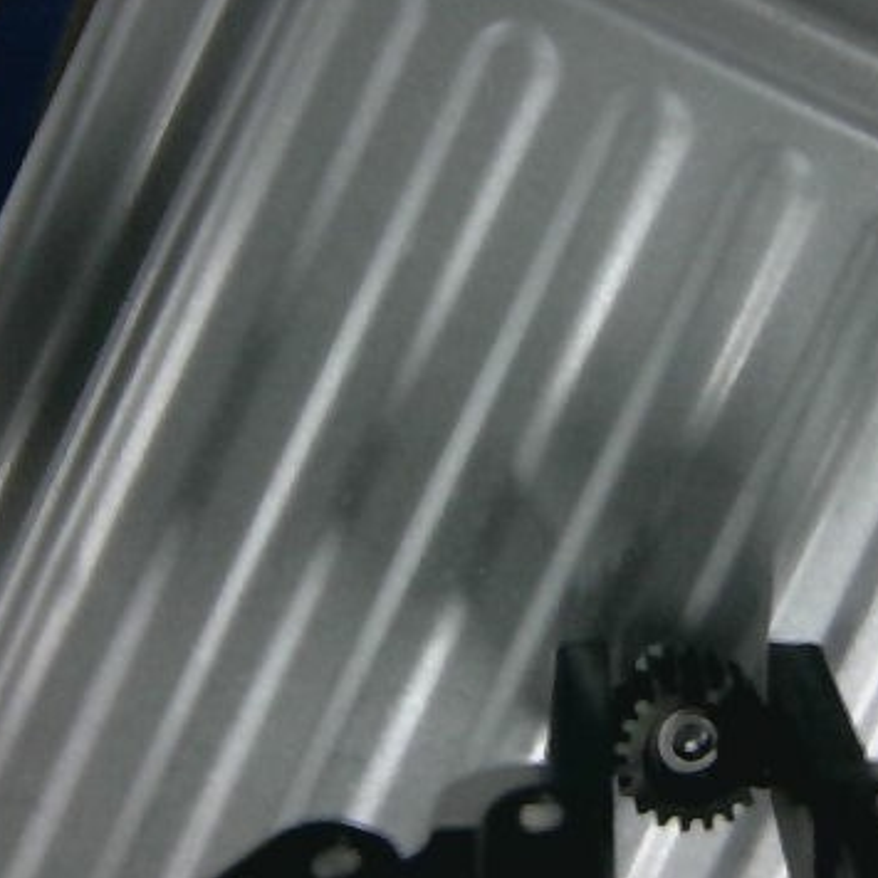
[INFO] the ribbed metal tray @ <525, 248> to the small dark toothed bearing gear @ <688, 748> straight line: 68 millimetres
[INFO] range to the small dark toothed bearing gear @ <688, 748>: 142 millimetres
[INFO] camera-to-ribbed metal tray @ <525, 248> distance: 159 millimetres
[INFO] the small dark toothed bearing gear @ <688, 748> width across: 16 millimetres
